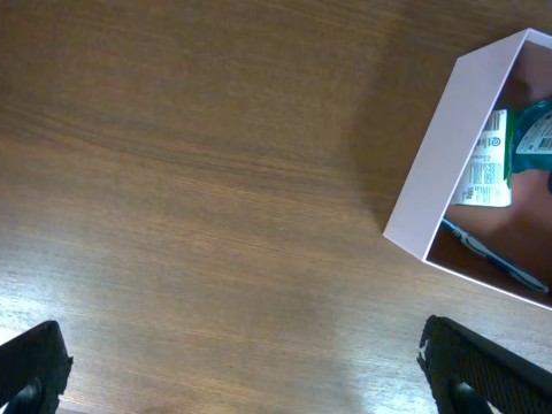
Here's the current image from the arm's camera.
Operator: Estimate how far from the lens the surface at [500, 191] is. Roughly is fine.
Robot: Close to 352 mm.
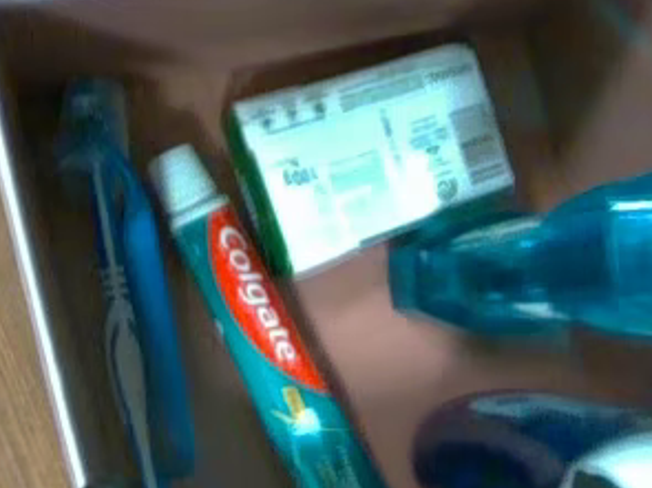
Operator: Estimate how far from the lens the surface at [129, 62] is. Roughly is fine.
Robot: Close to 218 mm.
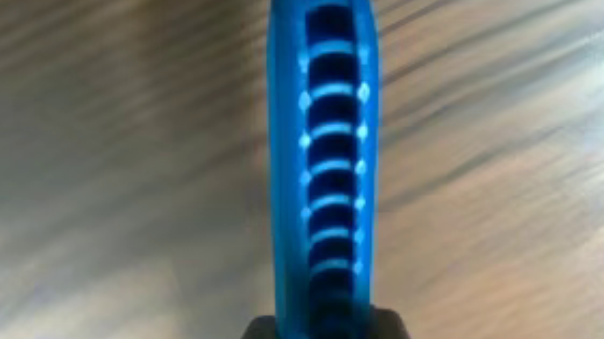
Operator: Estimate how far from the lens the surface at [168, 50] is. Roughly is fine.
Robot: Close to 101 mm.
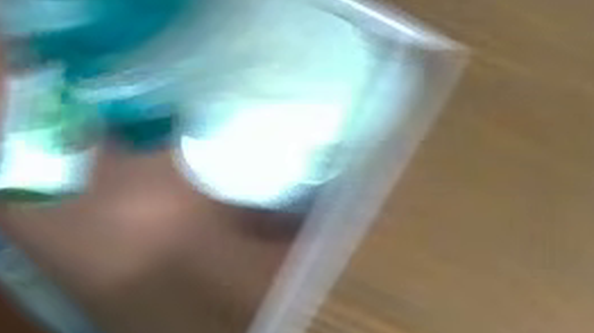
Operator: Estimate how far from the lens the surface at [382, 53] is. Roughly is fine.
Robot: Close to 275 mm.
